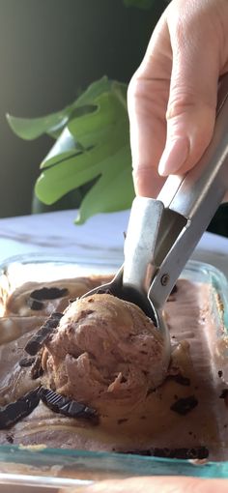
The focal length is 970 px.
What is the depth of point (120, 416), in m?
0.428
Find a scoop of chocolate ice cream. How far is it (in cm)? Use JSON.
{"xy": [104, 352], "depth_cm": 43.6}
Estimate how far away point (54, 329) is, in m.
0.450
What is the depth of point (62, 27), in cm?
84.3
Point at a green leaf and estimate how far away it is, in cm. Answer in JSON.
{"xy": [94, 157], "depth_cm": 67.8}
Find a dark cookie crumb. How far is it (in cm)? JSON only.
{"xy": [66, 405], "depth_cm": 42.8}
